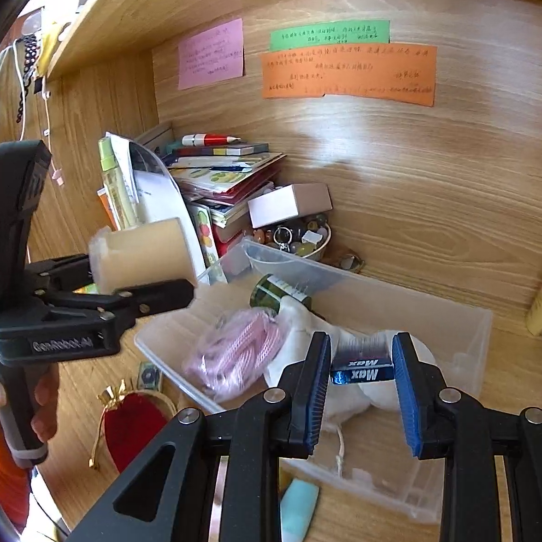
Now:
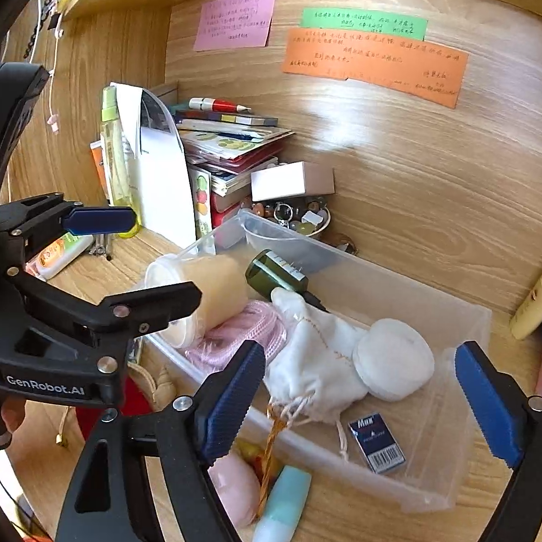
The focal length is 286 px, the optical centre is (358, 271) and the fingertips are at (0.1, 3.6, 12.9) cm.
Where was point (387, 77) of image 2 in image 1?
[361, 86]
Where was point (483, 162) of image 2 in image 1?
[470, 155]
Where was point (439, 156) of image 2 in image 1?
[426, 156]
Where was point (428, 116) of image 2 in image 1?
[408, 118]
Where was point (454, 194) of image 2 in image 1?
[448, 192]
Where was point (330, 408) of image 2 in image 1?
[329, 418]
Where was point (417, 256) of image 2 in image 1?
[422, 260]
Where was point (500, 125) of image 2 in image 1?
[482, 114]
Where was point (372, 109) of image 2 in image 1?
[352, 121]
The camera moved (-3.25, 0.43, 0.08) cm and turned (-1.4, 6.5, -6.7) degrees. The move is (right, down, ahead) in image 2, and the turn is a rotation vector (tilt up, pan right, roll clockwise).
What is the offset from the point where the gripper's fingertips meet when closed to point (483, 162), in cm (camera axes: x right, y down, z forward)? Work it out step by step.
In image 1: (470, 155)
Lens distortion: significant, but it mostly cancels in the depth
Without the rotation = (470, 155) rotated by (1.4, -6.5, 6.7) degrees = (448, 163)
Disparity in x = 448 − 483 = -35 px
Pixels from centre = 448 − 358 = 90 px
Depth = (focal length × move right − pixels from centre × move ahead) / disparity = (286 × (-3.25) − 90 × 0.08) / (-35) = (-929.5 − 7.2) / (-35) = -936.7 / (-35) = 26.8 cm
Right of the camera ≈ 13.3 cm
Down from the camera ≈ -11.7 cm
From the fingertips = (right, down, depth) − fingertips = (13.3, -11.7, 26.8) − (0.1, 3.6, 12.9) = (13.2, -15.3, 13.9) cm
If I closed now, would that point be between the fingertips? no
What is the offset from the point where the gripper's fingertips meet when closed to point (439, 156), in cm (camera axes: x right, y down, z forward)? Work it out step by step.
In image 1: (426, 156)
Lens distortion: significant, but it mostly cancels in the depth
Without the rotation = (426, 156) rotated by (1.4, -6.5, 6.7) degrees = (406, 157)
Disparity in x = 406 − 439 = -33 px
Pixels from centre = 406 − 358 = 48 px
Depth = (focal length × move right − pixels from centre × move ahead) / disparity = (286 × (-3.25) − 48 × 0.08) / (-33) = (-929.5 − 3.84) / (-33) = -933.34 / (-33) = 28.3 cm
Right of the camera ≈ 8.8 cm
Down from the camera ≈ -12.6 cm
From the fingertips = (right, down, depth) − fingertips = (8.8, -12.6, 28.3) − (0.1, 3.6, 12.9) = (8.7, -16.2, 15.4) cm
If I closed now, would that point be between the fingertips? no
